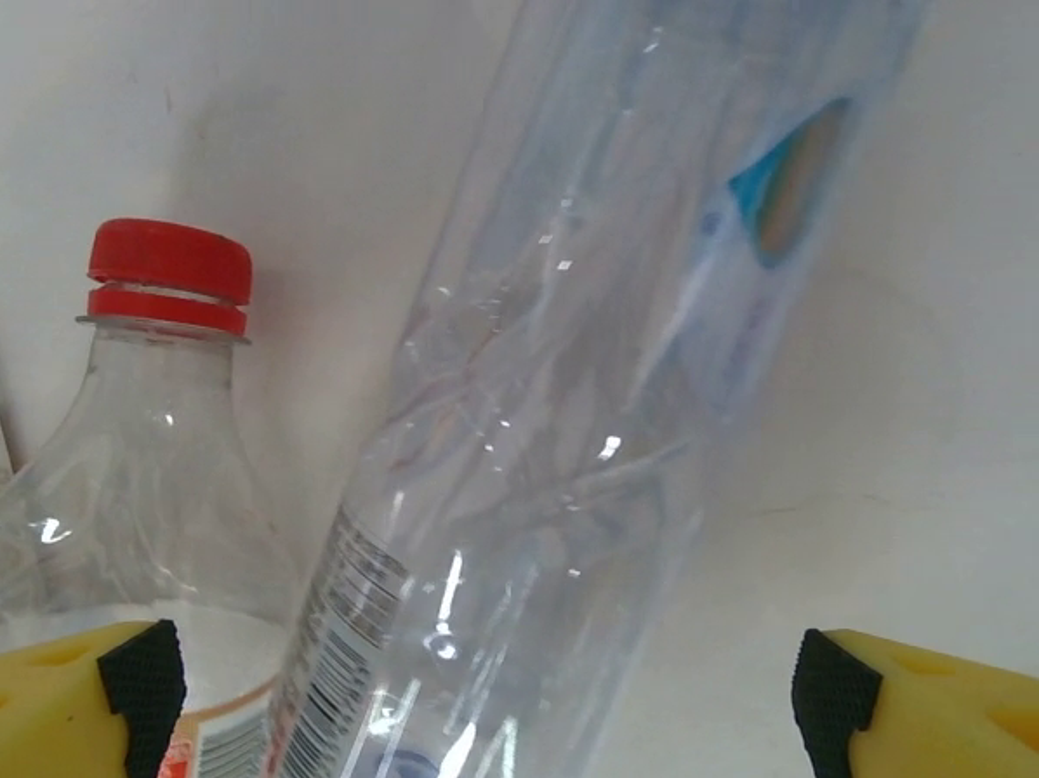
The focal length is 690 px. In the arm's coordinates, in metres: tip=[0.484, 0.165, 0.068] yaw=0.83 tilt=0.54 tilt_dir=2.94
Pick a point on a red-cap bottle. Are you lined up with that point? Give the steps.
Red-cap bottle: pixel (162, 469)
Spot straight below the gripper: (555, 580)
Gap right in the image ≈ -0.073 m
Gap up in the image ≈ 0.022 m
Image right, in the arm's axes = (cos(yaw), sin(yaw)) = (cos(0.83), sin(0.83)) = (0.675, 0.738)
Image up, in the arm's axes = (-sin(yaw), cos(yaw)) = (-0.738, 0.675)
Move = gap right × image right + gap up × image up = -0.073 × (0.675, 0.738) + 0.022 × (-0.738, 0.675) = (-0.066, -0.039) m
Target = tip + move = (0.484, 0.165) + (-0.066, -0.039) = (0.418, 0.126) m
Distance to move = √((-0.066)² + (-0.039)²) = 0.077 m
Lined up (within 0.02 m)? 0.077 ≥ 0.02, so no
